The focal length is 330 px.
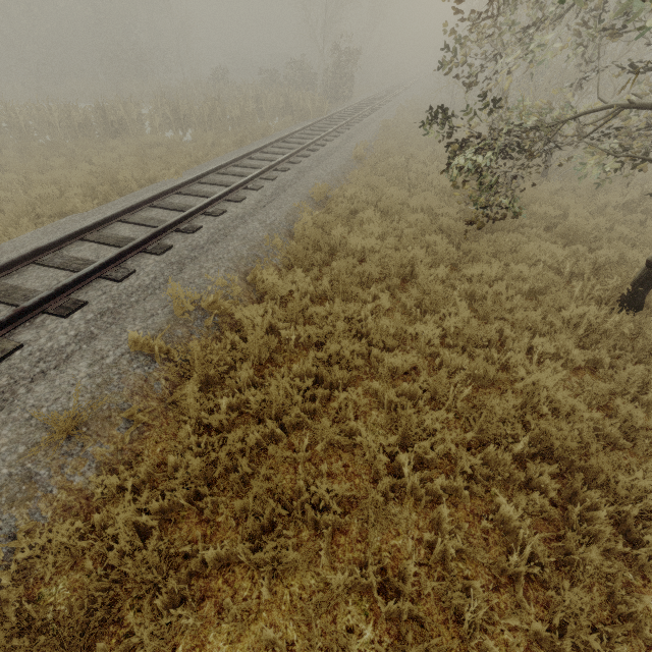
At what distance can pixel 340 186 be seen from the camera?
1059cm

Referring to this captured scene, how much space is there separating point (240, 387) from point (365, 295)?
9.54 ft

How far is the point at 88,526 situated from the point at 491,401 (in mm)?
4583

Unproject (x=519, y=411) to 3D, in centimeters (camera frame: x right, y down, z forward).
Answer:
(236, 104, 399)

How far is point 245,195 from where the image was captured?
915cm

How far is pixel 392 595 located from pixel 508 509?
1400 mm

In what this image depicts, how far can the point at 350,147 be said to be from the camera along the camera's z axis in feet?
48.4

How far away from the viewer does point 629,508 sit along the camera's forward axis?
3.26 metres

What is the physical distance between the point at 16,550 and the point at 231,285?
4.34 meters

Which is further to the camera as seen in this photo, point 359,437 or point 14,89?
point 14,89

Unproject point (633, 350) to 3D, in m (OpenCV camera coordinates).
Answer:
(5.01, 0.41, 5.31)

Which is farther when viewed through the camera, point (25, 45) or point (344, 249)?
point (25, 45)

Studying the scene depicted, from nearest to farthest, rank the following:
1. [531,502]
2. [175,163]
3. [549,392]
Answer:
1. [531,502]
2. [549,392]
3. [175,163]

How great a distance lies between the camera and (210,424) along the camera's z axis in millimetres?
4309

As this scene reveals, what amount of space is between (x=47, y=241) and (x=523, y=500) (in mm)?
8639

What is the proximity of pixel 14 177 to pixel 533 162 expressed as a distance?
18.7 m

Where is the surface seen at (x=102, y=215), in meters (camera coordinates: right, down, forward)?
(-5.43, -2.68, 7.91)

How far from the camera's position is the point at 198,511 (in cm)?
347

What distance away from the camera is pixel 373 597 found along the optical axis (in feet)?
9.73

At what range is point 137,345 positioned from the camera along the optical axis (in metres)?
4.57

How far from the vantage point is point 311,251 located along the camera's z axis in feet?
22.5

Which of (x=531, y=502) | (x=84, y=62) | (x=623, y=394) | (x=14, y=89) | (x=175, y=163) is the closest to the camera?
(x=531, y=502)

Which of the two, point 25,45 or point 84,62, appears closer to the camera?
point 25,45
